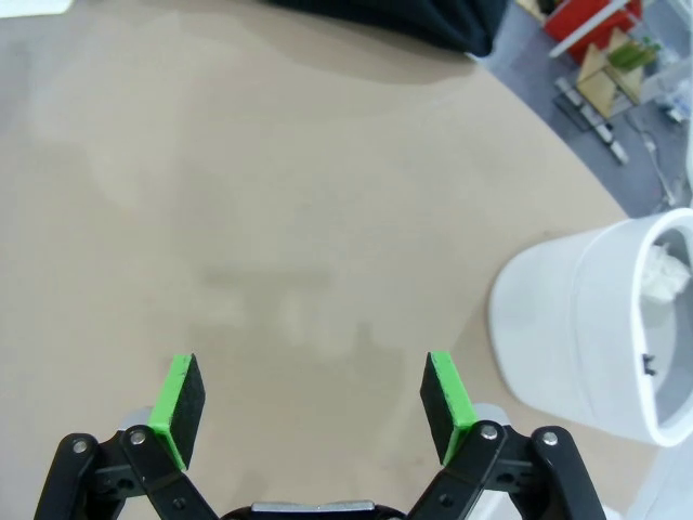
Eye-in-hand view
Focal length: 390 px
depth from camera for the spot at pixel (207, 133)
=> 9.7 in.
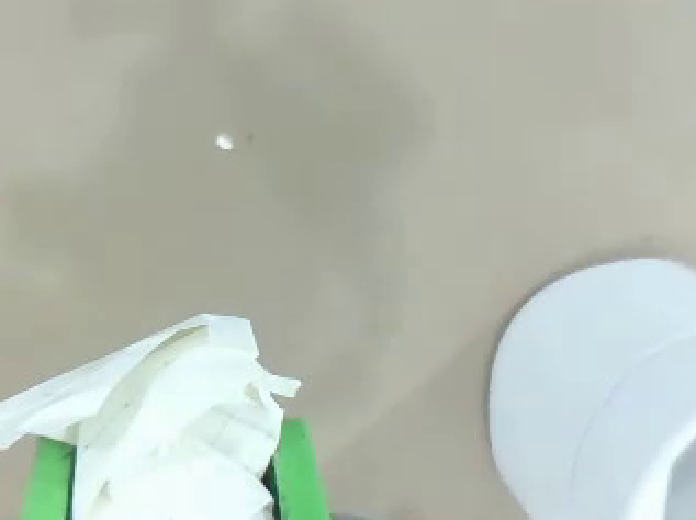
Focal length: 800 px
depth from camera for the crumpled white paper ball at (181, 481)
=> 4.7 in.
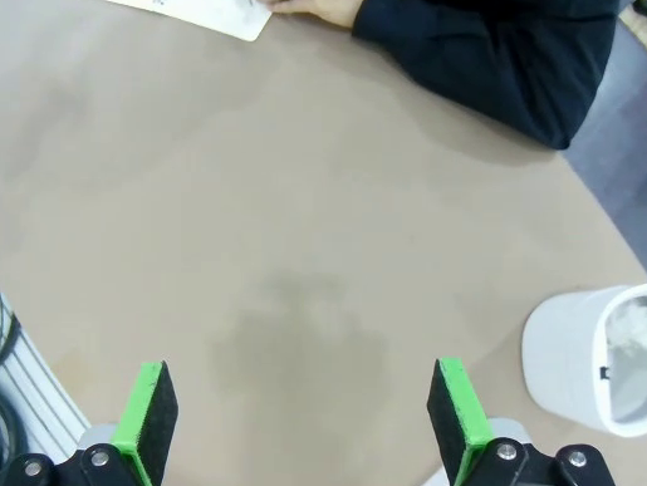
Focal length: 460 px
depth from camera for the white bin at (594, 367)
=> 12.6 in.
